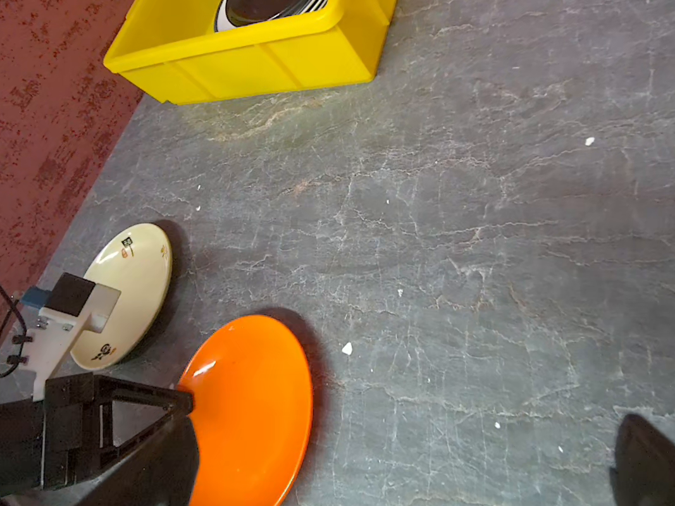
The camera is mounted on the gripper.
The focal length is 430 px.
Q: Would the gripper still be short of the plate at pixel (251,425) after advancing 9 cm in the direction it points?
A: yes
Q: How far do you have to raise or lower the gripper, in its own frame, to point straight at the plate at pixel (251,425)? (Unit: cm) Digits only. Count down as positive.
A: 22.7
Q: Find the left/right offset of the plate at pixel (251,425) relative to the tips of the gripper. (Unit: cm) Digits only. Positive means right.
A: -11.9
